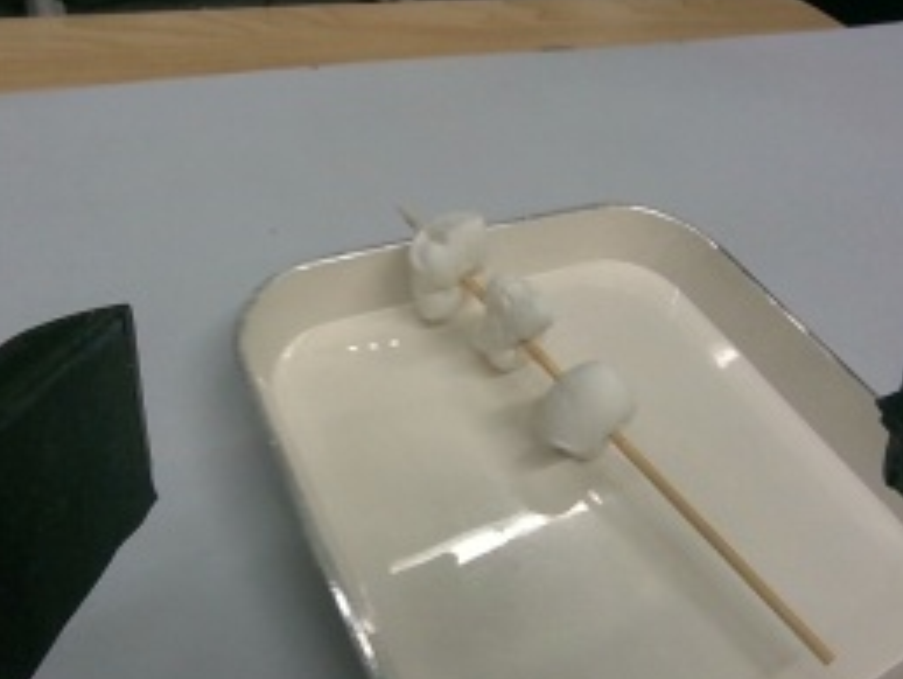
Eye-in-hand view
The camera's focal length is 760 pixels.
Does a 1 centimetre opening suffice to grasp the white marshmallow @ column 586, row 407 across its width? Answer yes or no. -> No.
